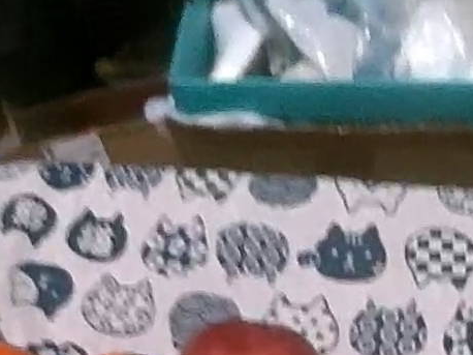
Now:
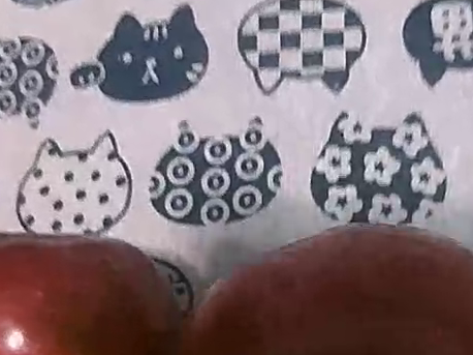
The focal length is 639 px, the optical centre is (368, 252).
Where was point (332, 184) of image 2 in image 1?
[455, 343]
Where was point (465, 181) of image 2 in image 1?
out of view
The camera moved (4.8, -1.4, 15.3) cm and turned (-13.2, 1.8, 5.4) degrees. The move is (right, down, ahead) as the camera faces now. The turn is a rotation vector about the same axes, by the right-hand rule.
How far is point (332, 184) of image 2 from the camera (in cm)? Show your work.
Same point in image 1: (455, 343)
Lens distortion: small
With the camera's turn undone = (455, 343) rotated by (13.2, -1.8, -5.4) degrees = (435, 188)
Shift in x = 435 - 332 = 103 px
Pixels from centre = 435 - 368 = 67 px
Depth = (focal length * move right - pixels from centre * move ahead) / shift = (639 * 4.8 - 67 * 15.3) / 103 = (3067.2 - 1025.1) / 103 = 2042.1 / 103 = 19.8 cm
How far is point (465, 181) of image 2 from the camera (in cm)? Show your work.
Same point in image 1: out of view, so can't triangulate
Depth by eye ~ 19.3 cm
